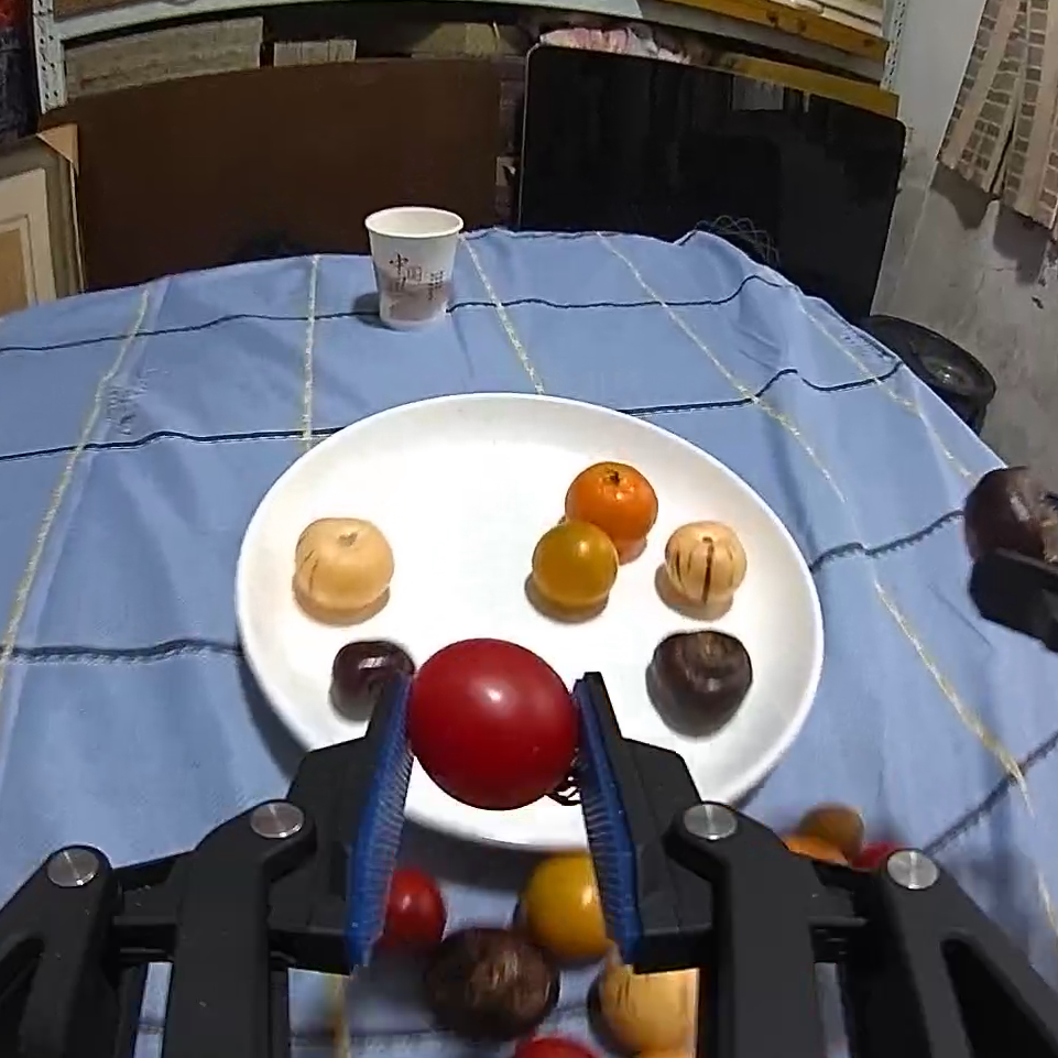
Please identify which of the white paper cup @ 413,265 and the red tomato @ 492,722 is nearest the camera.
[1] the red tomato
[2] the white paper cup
1
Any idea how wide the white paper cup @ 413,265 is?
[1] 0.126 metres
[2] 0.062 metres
2
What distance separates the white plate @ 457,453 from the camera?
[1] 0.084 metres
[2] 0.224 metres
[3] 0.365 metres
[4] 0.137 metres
3
